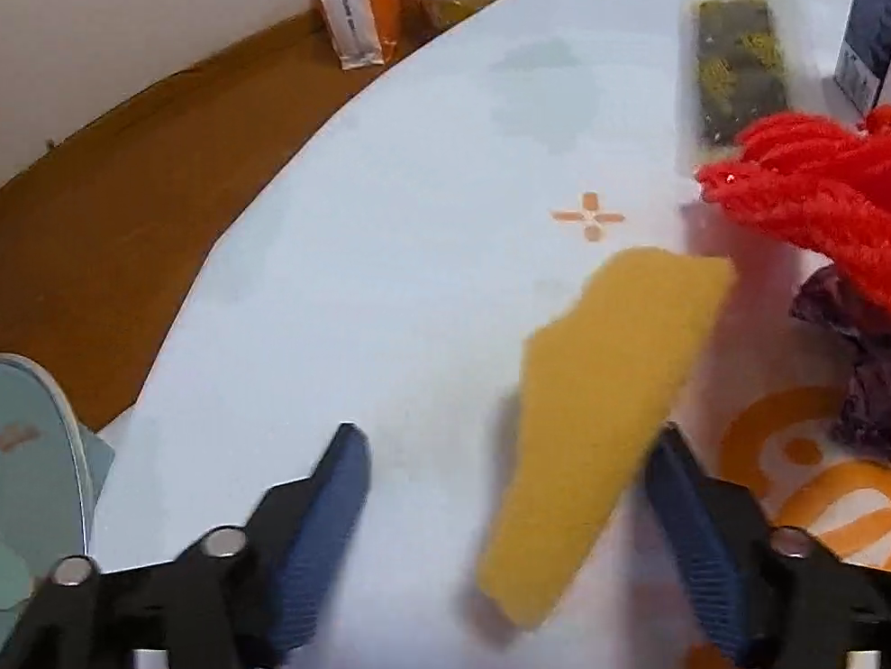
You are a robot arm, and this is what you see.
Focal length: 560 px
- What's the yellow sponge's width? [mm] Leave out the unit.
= 26
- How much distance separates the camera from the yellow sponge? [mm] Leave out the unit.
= 100
